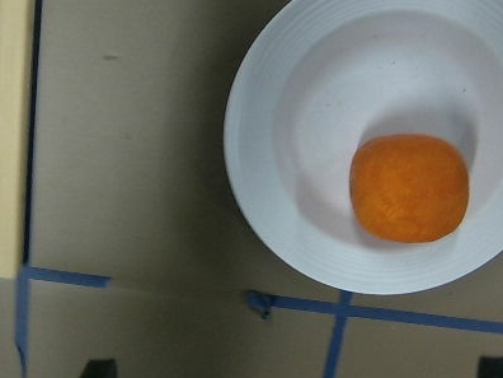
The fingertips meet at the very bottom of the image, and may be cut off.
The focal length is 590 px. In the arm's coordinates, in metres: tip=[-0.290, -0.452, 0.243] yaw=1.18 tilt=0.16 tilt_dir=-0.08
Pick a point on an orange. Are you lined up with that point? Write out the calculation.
Orange: at (408, 178)
Where the gripper would land: (249, 161)
Gap right in the image ≈ 0.097 m
Gap up in the image ≈ -0.009 m
Image right, in the arm's axes = (cos(yaw), sin(yaw)) = (cos(1.18), sin(1.18)) = (0.381, 0.925)
Image up, in the arm's axes = (-sin(yaw), cos(yaw)) = (-0.925, 0.381)
Move = gap right × image right + gap up × image up = 0.097 × (0.381, 0.925) + (-0.009) × (-0.925, 0.381) = (0.045, 0.086) m
New position = tip + move = (-0.290, -0.452) + (0.045, 0.086) = (-0.245, -0.366) m
Length of the move = √(0.045² + 0.086²) = 0.097 m
Lined up (within 0.02 m)? 0.097 ≥ 0.02, so no
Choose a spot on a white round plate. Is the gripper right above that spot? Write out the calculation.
White round plate: at (399, 45)
Where the gripper would land: (249, 161)
Gap right in the image ≈ 0.100 m
Gap up in the image ≈ 0.069 m
Image right, in the arm's axes = (cos(yaw), sin(yaw)) = (cos(1.18), sin(1.18)) = (0.381, 0.925)
Image up, in the arm's axes = (-sin(yaw), cos(yaw)) = (-0.925, 0.381)
Move = gap right × image right + gap up × image up = 0.100 × (0.381, 0.925) + 0.069 × (-0.925, 0.381) = (-0.026, 0.119) m
New position = tip + move = (-0.290, -0.452) + (-0.026, 0.119) = (-0.316, -0.333) m
Length of the move = √((-0.026)² + 0.119²) = 0.122 m
Lined up (within 0.02 m)? 0.122 ≥ 0.02, so no
